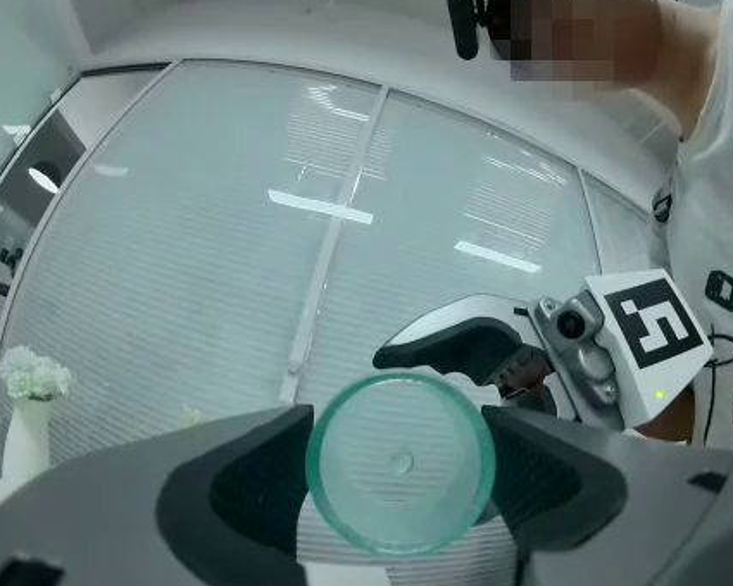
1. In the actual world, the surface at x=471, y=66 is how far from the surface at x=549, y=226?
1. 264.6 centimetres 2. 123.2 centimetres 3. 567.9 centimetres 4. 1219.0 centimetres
2. 123.2 centimetres
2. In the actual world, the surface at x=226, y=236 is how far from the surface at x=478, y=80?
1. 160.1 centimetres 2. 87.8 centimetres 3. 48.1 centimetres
1. 160.1 centimetres
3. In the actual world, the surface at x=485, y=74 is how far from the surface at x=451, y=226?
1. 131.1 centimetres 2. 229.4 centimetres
1. 131.1 centimetres
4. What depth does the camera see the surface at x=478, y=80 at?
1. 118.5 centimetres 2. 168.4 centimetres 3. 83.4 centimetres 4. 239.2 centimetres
1. 118.5 centimetres
